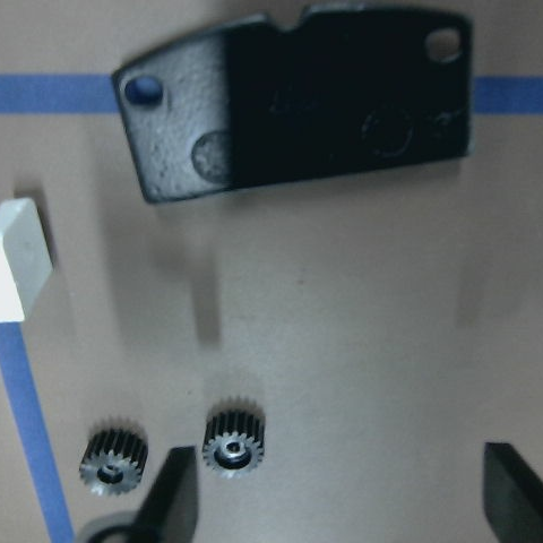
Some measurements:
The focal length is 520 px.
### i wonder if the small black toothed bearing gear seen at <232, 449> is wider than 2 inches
No.

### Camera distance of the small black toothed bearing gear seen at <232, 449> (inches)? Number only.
7

